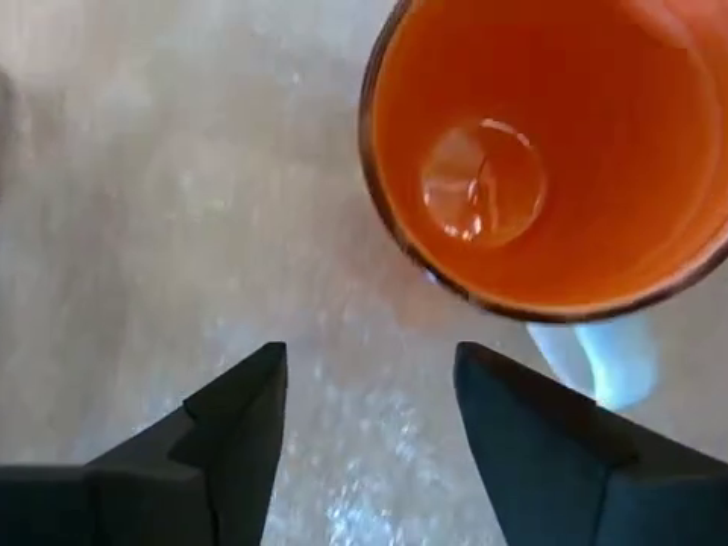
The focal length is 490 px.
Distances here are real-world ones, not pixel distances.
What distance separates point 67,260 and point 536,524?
0.229m

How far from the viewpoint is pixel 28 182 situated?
0.748ft

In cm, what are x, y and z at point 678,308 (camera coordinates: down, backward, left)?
(1.5, -21.0, -12.9)

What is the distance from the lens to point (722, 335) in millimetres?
209

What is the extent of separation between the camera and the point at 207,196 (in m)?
0.223

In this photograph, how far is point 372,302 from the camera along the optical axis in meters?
0.216

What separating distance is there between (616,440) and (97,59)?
0.873 ft

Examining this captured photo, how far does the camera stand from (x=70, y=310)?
0.222 m

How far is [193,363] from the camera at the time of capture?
0.714 ft

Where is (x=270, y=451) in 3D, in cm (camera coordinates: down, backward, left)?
(3.2, -8.7, 1.7)

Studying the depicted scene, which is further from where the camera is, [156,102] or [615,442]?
[156,102]

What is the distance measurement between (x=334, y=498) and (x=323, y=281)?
3.69 inches

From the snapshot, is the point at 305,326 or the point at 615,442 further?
the point at 305,326

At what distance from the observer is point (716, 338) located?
20.9 cm

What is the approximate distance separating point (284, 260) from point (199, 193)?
0.169 ft

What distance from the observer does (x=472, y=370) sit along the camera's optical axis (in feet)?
0.317

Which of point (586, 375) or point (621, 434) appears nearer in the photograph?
point (621, 434)

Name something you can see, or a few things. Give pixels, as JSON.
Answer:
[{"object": "mug", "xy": [566, 137]}]
